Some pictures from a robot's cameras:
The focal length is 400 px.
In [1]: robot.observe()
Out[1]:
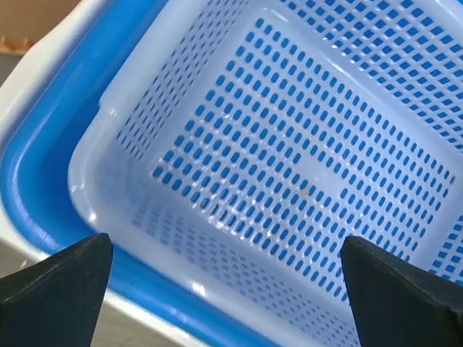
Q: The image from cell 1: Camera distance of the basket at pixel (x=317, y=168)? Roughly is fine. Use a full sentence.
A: The image puts the basket at pixel (x=317, y=168) at a depth of 373 mm.
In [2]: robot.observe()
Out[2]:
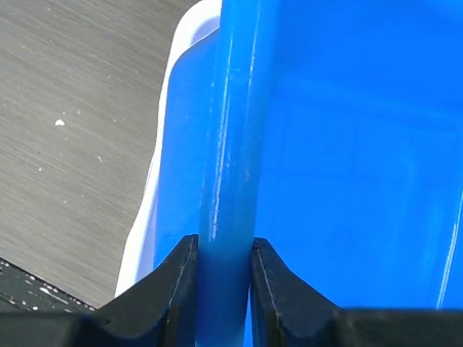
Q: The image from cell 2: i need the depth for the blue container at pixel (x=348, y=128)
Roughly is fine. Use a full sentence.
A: The image puts the blue container at pixel (x=348, y=128) at a depth of 256 mm.
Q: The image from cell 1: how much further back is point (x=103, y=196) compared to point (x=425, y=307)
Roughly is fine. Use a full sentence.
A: Taking point (x=425, y=307) as the reference, point (x=103, y=196) is farther away by 152 mm.
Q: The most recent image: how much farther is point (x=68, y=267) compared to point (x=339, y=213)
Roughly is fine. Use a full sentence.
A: Point (x=68, y=267) sits deeper in the scene than point (x=339, y=213), by 240 mm.
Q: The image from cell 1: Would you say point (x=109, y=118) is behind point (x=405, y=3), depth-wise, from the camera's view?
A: no
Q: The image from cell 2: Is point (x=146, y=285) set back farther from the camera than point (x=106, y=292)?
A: no
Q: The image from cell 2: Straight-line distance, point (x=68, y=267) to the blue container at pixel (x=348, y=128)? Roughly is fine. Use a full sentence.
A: Taking depth into account, point (x=68, y=267) and the blue container at pixel (x=348, y=128) are 405 mm apart.
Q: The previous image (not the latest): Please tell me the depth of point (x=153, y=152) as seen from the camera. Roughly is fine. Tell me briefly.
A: Looking through the camera, point (x=153, y=152) is about 333 mm away.
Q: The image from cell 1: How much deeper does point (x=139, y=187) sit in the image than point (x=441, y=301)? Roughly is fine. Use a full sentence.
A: Seen from the camera, point (x=139, y=187) lies further off than point (x=441, y=301) by about 240 mm.
